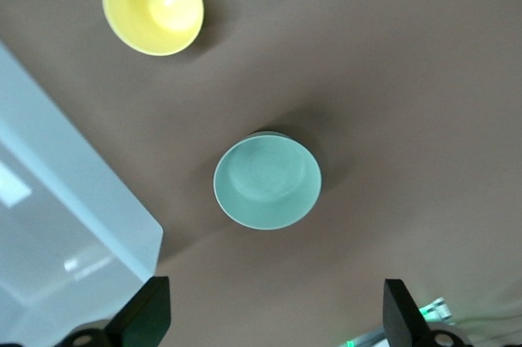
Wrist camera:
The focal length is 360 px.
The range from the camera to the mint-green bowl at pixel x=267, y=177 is 0.456 m.
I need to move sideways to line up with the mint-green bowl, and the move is 0.032 m to the left.
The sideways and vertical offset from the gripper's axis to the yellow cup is 0.136 m to the left and 0.190 m up.
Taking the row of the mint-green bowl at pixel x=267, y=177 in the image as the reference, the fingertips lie below it.
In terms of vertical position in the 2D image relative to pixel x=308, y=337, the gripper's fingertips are further up.
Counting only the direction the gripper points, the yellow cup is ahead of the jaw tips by 0.205 m.
